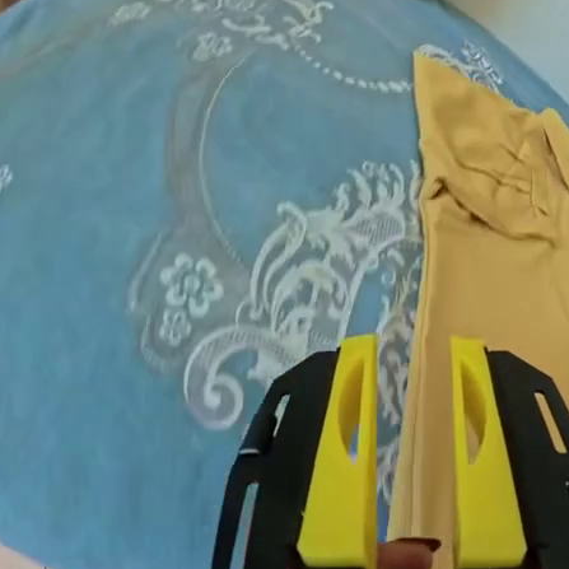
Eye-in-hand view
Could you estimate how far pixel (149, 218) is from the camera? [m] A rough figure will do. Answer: 0.27 meters
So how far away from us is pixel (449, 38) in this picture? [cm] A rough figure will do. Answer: 59 centimeters
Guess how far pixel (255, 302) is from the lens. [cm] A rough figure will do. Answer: 27 centimeters
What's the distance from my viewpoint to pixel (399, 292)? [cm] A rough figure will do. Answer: 30 centimeters
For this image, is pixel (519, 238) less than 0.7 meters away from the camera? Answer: yes
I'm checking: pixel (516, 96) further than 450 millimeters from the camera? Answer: yes
